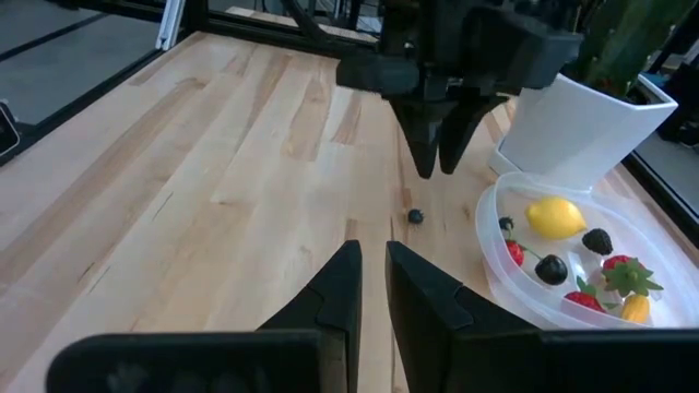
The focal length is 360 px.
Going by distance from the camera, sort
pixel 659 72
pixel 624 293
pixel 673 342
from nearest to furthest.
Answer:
pixel 673 342 < pixel 624 293 < pixel 659 72

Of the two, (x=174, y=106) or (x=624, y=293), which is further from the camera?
(x=174, y=106)

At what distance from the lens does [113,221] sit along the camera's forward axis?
0.297 m

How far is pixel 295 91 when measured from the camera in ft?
1.731

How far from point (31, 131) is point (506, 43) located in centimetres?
43.4

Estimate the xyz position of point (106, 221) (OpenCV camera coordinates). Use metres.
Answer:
(-0.200, 0.020, 0.295)

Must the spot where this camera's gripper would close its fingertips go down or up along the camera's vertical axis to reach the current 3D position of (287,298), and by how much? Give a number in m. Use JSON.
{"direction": "down", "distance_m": 0.059}

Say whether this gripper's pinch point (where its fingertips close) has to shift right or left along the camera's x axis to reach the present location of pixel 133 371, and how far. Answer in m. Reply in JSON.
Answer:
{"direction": "left", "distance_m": 0.032}

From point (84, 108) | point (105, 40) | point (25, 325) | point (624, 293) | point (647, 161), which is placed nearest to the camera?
point (25, 325)

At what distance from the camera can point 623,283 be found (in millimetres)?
308

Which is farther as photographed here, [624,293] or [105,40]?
[105,40]

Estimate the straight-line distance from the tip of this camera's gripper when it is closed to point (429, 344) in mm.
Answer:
40

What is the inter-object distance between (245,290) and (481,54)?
9.34 inches

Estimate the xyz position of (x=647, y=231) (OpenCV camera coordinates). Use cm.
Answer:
(35.2, 4.2, 41.5)

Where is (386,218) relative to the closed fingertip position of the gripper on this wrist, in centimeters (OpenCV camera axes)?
(2.9, 0.4, 24.7)

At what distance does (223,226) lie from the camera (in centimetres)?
31.4

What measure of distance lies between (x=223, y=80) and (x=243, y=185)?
0.235 m

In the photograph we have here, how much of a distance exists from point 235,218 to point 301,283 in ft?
0.295

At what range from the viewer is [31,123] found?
1.190 ft

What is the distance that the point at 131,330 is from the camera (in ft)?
0.768

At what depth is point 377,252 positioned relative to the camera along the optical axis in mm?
321

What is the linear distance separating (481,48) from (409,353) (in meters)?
0.216

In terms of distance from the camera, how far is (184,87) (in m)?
0.481

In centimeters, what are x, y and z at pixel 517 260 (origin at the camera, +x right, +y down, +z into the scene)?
(14.1, 5.3, 29.6)

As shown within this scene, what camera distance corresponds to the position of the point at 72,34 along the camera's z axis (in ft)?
8.229

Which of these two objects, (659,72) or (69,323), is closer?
(69,323)

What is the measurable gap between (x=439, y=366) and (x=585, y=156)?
39.7cm
